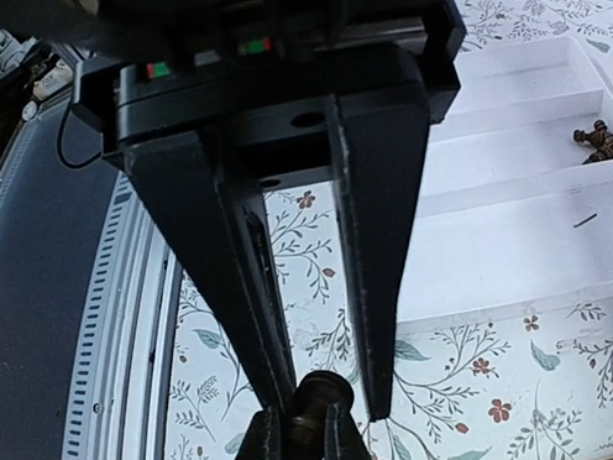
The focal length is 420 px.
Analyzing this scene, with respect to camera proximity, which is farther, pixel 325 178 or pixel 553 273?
pixel 553 273

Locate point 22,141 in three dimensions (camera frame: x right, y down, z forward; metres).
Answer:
(-0.607, -0.183, 0.747)

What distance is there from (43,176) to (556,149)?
0.745 meters

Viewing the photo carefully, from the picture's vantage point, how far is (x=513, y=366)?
26.9 cm

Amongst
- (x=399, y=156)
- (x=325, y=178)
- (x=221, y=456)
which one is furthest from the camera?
(x=221, y=456)

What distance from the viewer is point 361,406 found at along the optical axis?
29.5 centimetres

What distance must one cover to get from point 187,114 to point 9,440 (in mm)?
528

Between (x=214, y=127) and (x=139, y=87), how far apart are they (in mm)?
21

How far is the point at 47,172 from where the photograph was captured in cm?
62.9

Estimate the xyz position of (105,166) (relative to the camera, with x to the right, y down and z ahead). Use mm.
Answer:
(-292, -91, 561)

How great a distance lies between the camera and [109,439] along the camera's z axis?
1.129ft

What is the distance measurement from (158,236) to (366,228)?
405mm

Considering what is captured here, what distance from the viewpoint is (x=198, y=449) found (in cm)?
31.6

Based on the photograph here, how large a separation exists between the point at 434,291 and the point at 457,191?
81 mm

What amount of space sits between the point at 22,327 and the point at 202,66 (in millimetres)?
544

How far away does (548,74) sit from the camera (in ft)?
1.228

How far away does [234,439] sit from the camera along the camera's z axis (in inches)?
12.28

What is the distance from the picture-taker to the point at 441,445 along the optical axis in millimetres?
260

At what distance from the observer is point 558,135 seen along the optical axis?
33.8 centimetres

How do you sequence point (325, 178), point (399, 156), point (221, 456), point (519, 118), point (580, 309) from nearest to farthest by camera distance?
point (399, 156) → point (325, 178) → point (580, 309) → point (221, 456) → point (519, 118)

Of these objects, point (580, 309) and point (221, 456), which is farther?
point (221, 456)

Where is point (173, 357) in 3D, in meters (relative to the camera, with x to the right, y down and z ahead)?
(-0.123, 0.120, 0.369)

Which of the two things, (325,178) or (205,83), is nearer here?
(205,83)
